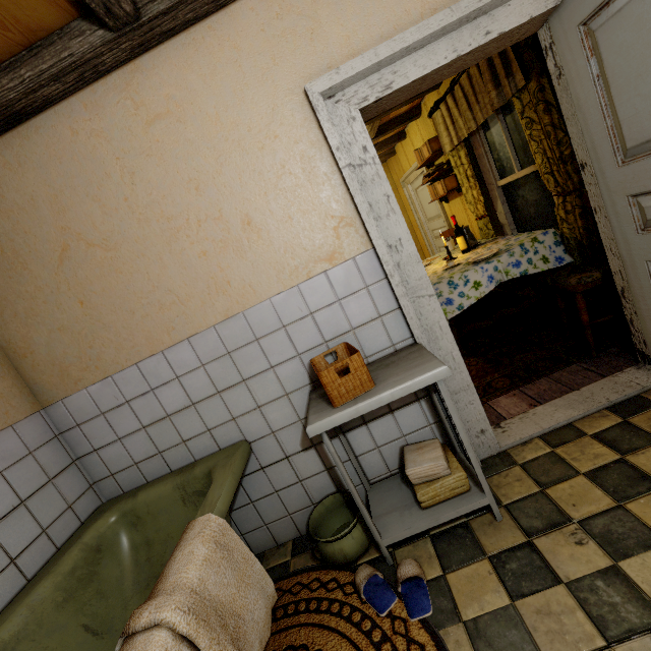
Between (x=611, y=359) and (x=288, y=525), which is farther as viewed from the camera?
(x=611, y=359)

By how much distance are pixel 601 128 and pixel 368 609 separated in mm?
2611

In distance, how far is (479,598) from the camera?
135cm

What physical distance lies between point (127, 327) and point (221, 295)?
0.57m

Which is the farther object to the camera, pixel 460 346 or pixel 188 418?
pixel 460 346

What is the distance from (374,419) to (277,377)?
642mm

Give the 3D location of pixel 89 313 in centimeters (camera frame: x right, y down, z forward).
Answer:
(-134, -7, 184)

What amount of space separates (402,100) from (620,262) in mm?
1603

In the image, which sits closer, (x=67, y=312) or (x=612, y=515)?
(x=612, y=515)

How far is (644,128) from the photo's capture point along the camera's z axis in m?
1.47

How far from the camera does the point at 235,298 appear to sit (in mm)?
1832

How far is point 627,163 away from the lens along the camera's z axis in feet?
5.31

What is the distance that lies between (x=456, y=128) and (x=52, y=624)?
495cm

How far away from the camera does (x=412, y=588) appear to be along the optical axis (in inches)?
59.1

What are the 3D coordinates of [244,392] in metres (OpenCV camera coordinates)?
(-0.48, 0.40, 1.94)

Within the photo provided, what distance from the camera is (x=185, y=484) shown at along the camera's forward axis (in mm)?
1856

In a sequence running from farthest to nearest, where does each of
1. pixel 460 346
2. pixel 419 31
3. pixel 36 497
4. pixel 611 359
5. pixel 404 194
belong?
pixel 404 194 > pixel 460 346 > pixel 611 359 > pixel 36 497 > pixel 419 31

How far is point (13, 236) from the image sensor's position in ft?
5.79

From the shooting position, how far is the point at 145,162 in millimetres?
1696

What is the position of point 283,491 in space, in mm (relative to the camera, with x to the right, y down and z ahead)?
(-267, 1054, 2062)

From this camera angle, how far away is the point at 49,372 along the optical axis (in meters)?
1.91

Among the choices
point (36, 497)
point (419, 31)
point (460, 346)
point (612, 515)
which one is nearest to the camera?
point (612, 515)

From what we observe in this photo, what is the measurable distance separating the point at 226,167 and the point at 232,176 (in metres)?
0.05
